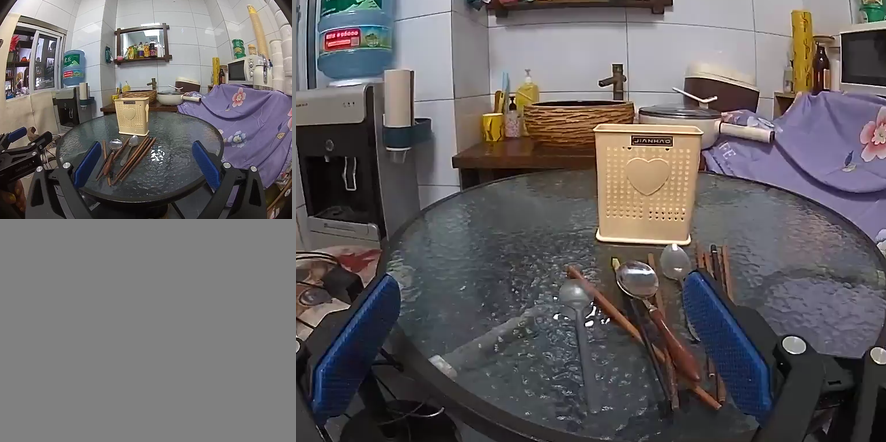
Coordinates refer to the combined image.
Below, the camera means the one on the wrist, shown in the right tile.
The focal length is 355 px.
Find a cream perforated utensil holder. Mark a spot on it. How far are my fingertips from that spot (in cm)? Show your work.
Where the fingertips would meet: at (541, 263), depth ≈ 13.1 cm
Cream perforated utensil holder: at (648, 183), depth ≈ 44.3 cm
Ahead = object depth - fingertip depth = 44.3 - 13.1 = 31.2 cm
Right of the fingertips ≈ 13.8 cm
Down from the fingertips ≈ -1.9 cm
Total distance = √(ahead² + right² + down²) = √(31.2² + 13.8² + (-1.9)²) = 34.2 cm
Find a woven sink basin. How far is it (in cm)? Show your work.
Location: (578, 124)
Edge pixels: (579, 101), (579, 147)
Span in the image = 147 - 101 = 46 px
Physical span ≈ 14.4 cm
Distance from the camera = focal length · physical span / span in the image = 355 · 14.4 / 46 = 111.1 cm
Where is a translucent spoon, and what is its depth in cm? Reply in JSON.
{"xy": [574, 297], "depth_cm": 34.2}
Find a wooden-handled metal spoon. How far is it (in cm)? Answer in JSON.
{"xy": [639, 281], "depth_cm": 33.4}
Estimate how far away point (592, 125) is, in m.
1.06
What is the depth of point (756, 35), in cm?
127.7
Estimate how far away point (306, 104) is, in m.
0.89
